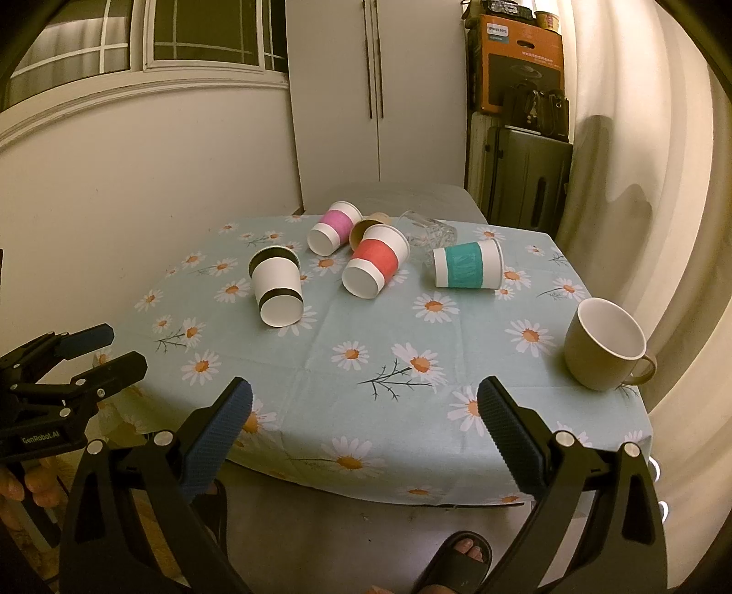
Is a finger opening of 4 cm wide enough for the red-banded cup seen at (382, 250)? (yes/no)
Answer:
No
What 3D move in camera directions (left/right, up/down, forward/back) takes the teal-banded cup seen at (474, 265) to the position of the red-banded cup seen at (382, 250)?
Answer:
11.8 cm to the left, 2.0 cm up, 2.3 cm forward
